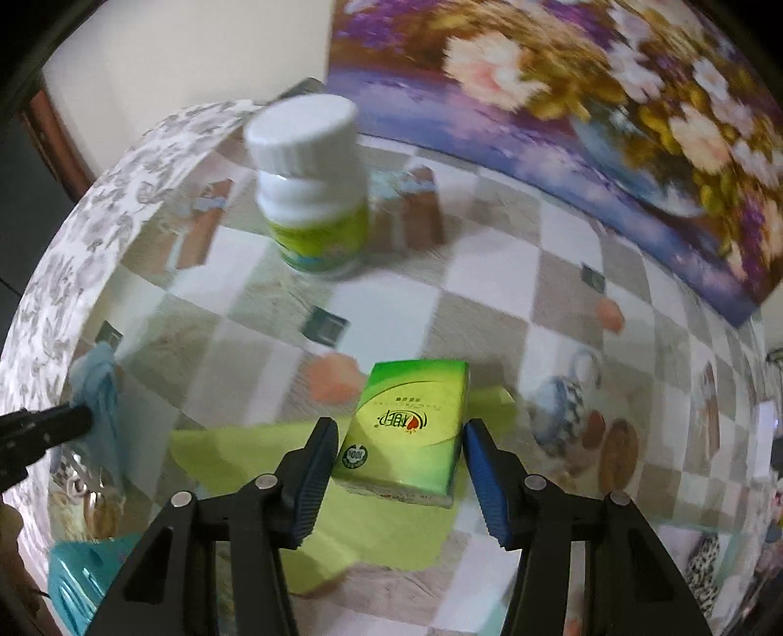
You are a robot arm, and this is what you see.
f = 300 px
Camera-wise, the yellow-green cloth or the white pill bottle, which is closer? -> The white pill bottle
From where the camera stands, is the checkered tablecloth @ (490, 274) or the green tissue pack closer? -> The green tissue pack
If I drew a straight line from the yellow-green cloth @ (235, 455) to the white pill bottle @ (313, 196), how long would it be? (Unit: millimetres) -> Approximately 141 mm
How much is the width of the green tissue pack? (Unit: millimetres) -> Approximately 43 mm
